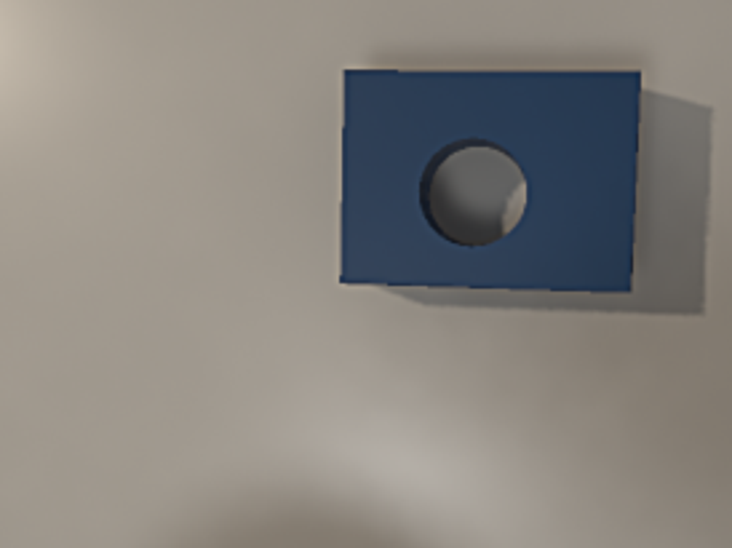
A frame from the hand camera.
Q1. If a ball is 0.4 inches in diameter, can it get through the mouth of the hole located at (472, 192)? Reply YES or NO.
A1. YES

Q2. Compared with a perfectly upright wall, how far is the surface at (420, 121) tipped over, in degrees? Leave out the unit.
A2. 90

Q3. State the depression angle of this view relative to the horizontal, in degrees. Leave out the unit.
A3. 79

